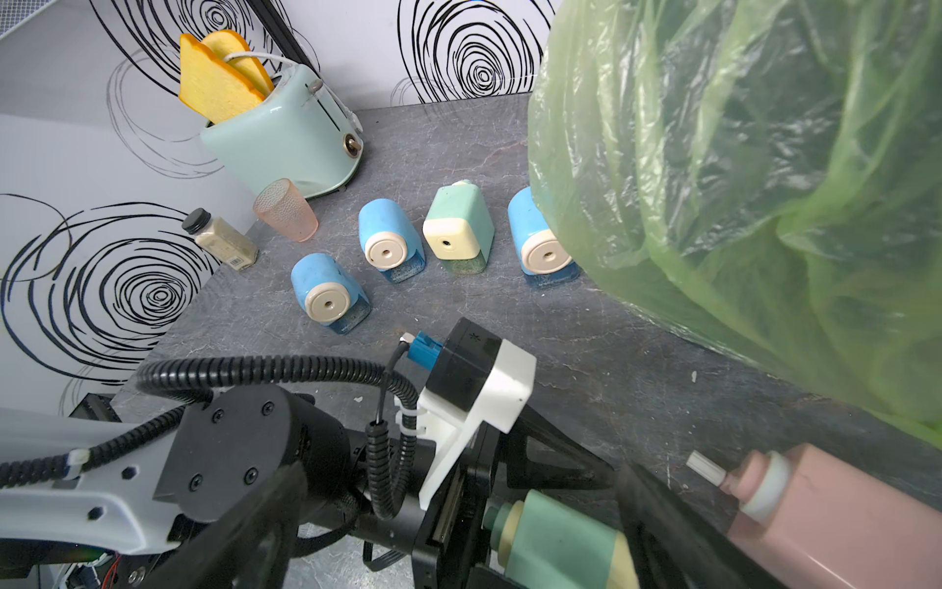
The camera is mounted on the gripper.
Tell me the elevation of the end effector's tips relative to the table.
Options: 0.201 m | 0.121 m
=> 0.201 m
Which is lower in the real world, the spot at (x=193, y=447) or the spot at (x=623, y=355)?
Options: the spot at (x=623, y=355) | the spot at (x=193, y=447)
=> the spot at (x=623, y=355)
